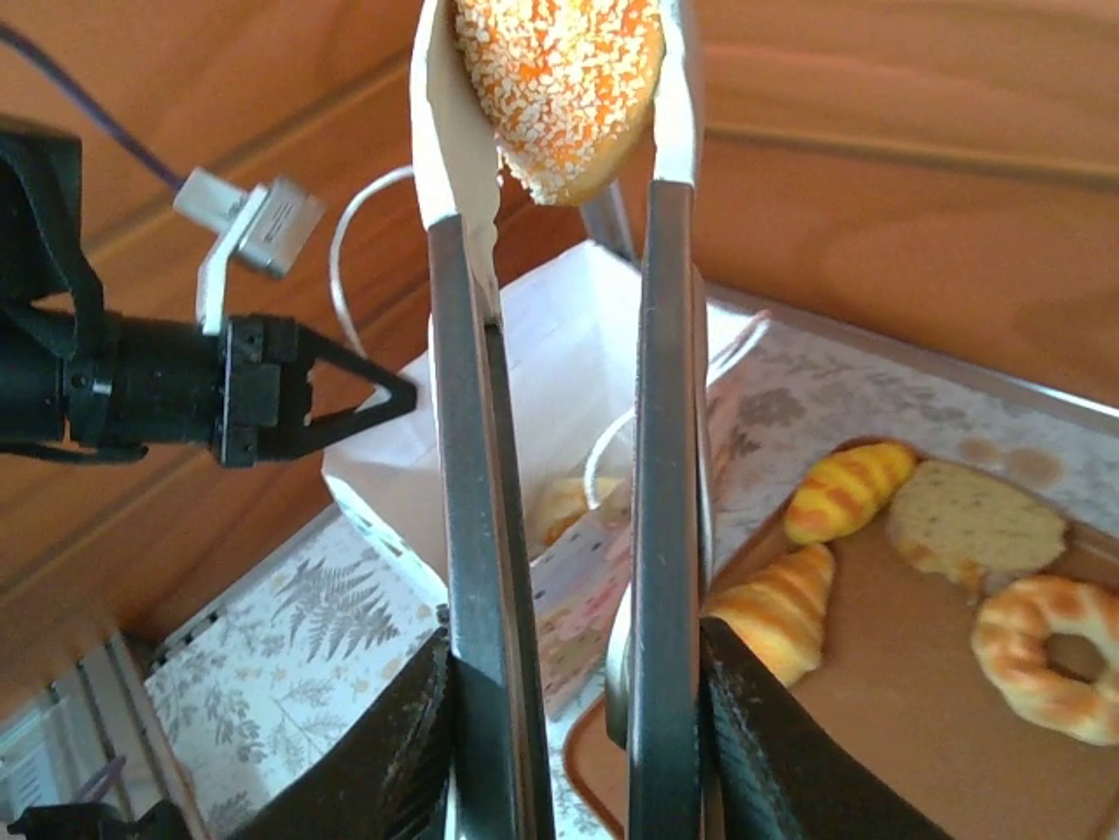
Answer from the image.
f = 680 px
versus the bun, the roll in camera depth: farther
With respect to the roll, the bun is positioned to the left in the frame.
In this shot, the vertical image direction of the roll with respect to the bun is down.
